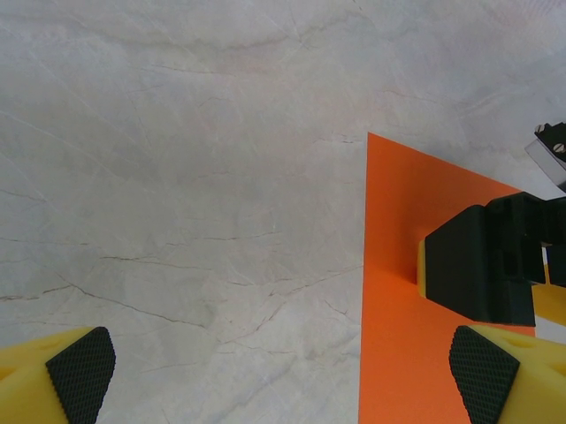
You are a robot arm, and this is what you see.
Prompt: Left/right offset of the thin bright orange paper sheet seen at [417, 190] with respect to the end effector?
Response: 10.1 centimeters right.

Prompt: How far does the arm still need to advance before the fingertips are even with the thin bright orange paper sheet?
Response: 16.5 centimeters.

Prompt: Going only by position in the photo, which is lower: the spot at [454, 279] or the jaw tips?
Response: The jaw tips.

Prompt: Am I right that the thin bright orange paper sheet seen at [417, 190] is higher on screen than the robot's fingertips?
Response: Yes.

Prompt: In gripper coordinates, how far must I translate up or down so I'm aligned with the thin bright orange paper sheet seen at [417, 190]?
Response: 2.3 centimeters down.

